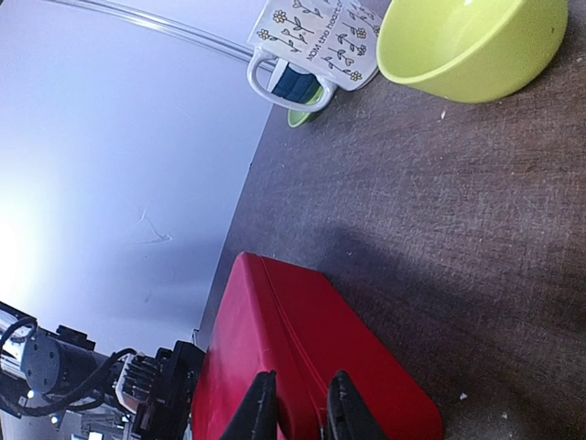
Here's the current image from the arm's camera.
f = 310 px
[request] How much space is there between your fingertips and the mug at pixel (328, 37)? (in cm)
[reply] 25.3 cm.
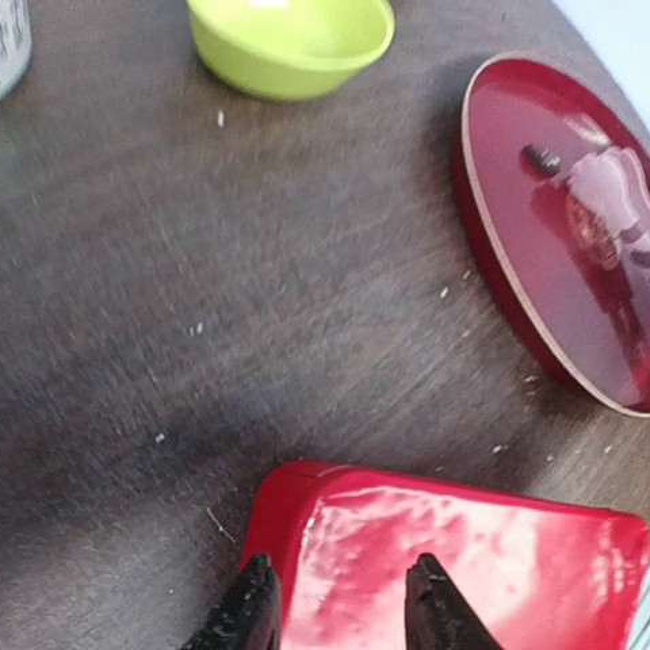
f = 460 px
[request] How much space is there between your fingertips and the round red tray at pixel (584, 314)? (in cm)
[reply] 26.7 cm.
